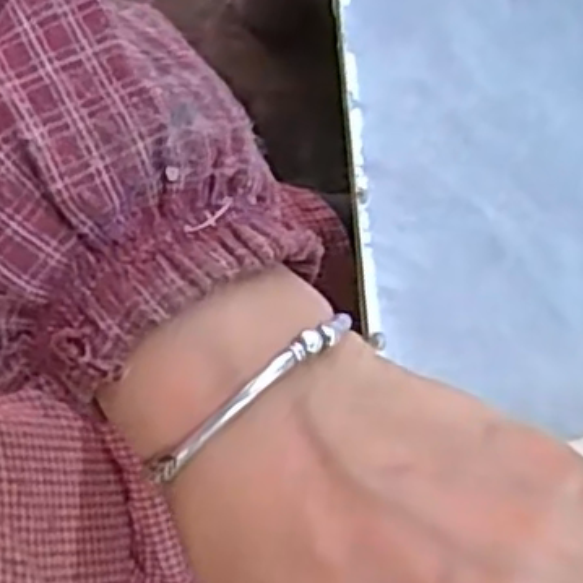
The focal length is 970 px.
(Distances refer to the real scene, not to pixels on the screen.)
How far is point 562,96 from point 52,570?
0.275 metres

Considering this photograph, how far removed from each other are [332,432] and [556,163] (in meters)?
0.219

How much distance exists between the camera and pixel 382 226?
14.22 inches

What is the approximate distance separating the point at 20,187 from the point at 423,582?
0.347ft

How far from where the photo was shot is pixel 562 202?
1.223 feet

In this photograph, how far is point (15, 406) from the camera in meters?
0.387

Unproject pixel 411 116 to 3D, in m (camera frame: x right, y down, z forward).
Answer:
(0.046, -0.068, 0.373)

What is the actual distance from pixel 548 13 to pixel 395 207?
108mm

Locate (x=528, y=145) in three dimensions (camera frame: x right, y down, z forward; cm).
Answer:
(9.2, -5.7, 37.8)

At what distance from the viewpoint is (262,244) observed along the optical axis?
204mm

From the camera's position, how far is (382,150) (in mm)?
370

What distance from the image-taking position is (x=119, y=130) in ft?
0.626

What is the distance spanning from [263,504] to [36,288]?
6.3cm

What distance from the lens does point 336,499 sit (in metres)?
0.188

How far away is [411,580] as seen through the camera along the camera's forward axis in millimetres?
177

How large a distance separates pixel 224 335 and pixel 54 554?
22.4cm

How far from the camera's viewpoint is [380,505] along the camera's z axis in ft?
0.607

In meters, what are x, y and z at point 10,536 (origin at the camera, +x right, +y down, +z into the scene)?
(-0.107, 0.093, 0.369)
